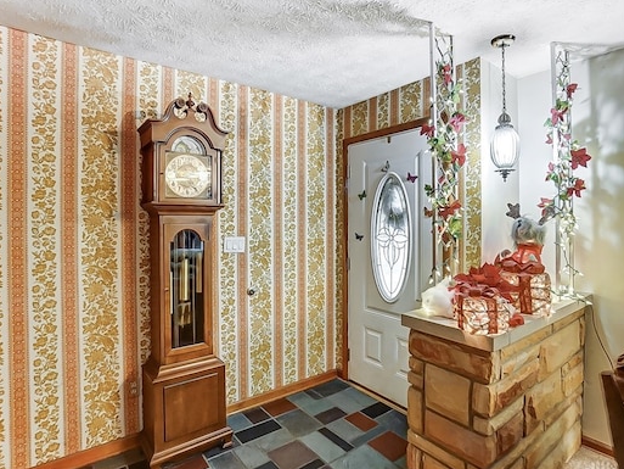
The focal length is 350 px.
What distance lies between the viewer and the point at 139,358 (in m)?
2.15

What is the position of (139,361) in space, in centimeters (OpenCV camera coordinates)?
(-102, 75, 215)

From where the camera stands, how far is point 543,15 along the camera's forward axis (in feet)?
5.13

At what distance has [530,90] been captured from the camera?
7.10 ft

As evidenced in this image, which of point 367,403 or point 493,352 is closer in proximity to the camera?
point 493,352

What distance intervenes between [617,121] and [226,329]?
8.70 ft

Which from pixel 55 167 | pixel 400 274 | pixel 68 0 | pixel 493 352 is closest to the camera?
pixel 493 352

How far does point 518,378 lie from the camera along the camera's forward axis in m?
1.44

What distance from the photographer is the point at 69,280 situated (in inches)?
77.3

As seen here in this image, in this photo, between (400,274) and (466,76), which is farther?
(400,274)

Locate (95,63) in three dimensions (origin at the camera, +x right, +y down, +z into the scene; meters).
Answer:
(-1.20, -0.95, 2.02)

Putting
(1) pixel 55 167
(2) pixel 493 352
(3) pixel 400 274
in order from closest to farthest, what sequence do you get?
(2) pixel 493 352
(1) pixel 55 167
(3) pixel 400 274

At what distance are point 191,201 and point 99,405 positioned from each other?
1.26 metres

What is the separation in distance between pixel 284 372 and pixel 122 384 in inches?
43.1

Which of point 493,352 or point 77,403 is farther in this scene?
point 77,403

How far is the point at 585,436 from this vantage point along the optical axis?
1997 millimetres

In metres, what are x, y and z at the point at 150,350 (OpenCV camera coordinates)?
(-0.97, 0.70, 2.19)

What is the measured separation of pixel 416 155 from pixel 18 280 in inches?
92.8

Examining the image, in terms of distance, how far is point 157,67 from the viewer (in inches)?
86.4

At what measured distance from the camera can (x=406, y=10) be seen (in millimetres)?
1566

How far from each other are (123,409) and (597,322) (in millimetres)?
2781

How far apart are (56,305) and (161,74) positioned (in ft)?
4.72

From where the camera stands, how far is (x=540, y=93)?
2122mm
